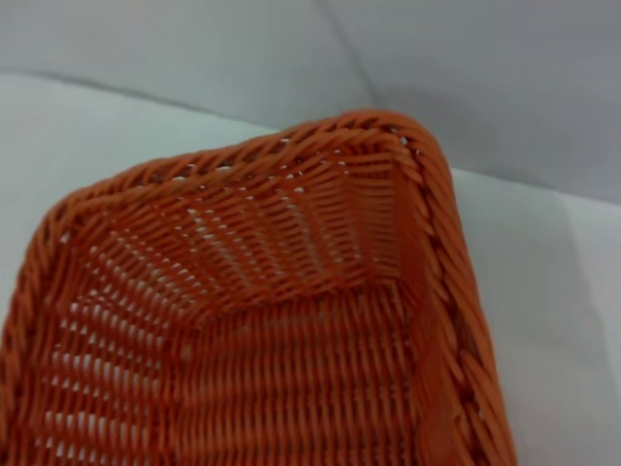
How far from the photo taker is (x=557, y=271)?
0.304 m

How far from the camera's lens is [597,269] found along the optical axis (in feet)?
0.974

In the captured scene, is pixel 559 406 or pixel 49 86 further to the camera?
pixel 49 86

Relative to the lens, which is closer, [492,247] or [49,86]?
[492,247]

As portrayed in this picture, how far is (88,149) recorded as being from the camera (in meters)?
0.482

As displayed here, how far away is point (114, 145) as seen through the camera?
1.541 feet

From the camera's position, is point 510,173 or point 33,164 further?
point 33,164

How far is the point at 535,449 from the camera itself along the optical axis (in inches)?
10.59

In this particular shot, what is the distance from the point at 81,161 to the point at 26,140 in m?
0.088

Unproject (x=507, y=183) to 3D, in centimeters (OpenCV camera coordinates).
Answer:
(10.9, -2.9, 33.8)

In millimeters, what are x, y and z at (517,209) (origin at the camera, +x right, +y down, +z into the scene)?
(111, -14, 328)

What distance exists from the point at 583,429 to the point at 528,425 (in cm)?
2.3

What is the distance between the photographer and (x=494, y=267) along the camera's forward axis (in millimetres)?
317

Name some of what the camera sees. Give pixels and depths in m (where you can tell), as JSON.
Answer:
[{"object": "table", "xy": [96, 127], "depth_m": 0.491}, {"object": "orange basket", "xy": [281, 320]}]

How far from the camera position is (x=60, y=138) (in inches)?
19.97

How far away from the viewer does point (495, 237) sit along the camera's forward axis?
1.066 ft

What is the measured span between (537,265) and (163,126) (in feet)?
0.959

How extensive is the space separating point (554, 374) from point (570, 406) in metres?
0.016
